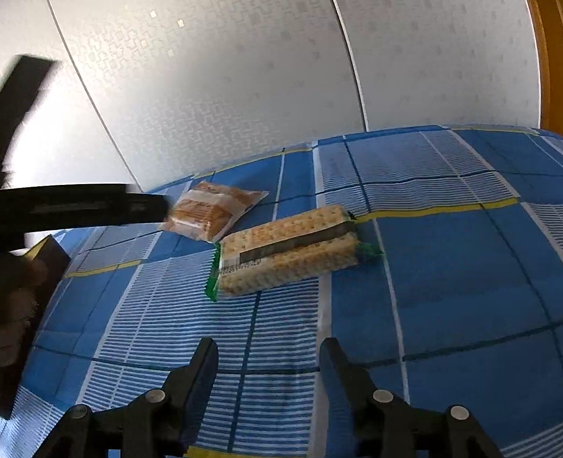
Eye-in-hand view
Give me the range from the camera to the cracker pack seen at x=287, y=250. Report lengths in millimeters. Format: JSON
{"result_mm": 162}
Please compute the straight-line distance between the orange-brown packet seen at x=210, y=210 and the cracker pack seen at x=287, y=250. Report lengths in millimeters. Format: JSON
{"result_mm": 98}
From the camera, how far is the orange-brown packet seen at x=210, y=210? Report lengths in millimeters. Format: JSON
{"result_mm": 230}
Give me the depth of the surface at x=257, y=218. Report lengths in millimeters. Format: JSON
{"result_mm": 230}
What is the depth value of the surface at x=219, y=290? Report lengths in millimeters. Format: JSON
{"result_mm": 164}
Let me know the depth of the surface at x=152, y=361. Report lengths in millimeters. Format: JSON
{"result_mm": 141}
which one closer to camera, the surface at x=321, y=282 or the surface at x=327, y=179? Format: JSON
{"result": "surface at x=321, y=282"}
